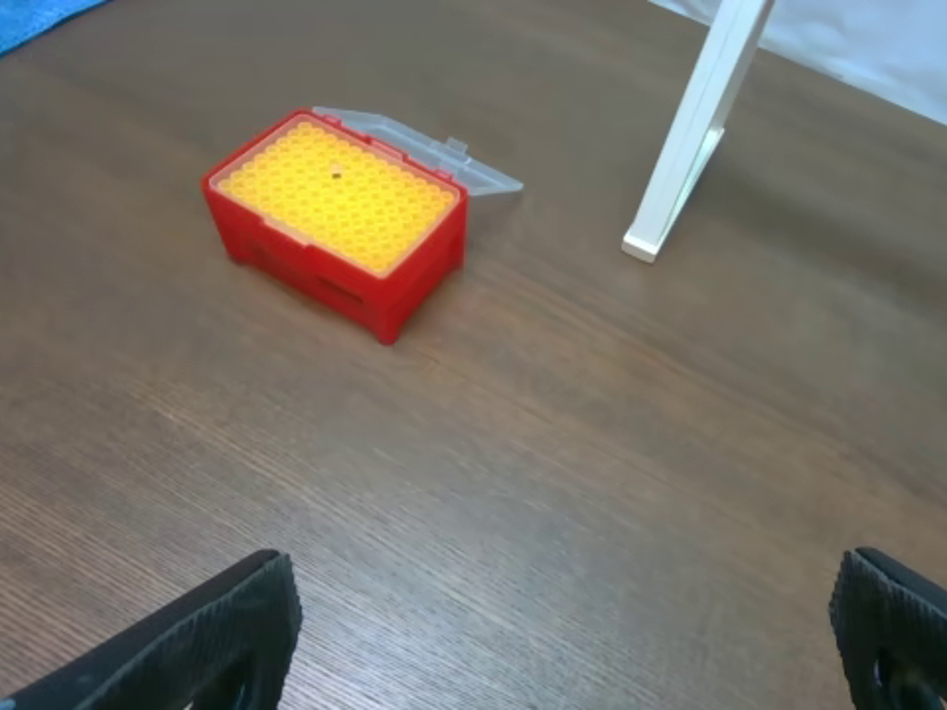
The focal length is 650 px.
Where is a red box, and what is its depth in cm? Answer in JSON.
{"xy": [377, 298], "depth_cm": 34.2}
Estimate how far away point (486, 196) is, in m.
0.452
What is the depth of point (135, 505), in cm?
30.2
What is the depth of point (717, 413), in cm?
38.8
